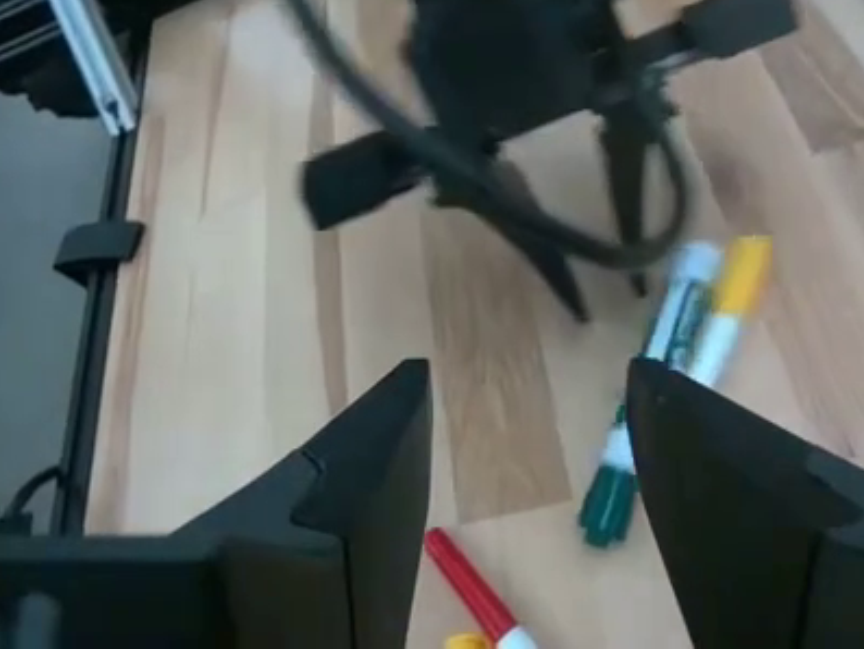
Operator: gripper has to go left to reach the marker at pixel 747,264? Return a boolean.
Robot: False
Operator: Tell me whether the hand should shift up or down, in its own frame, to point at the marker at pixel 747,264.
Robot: Down
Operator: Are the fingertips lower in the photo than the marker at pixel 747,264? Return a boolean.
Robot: True
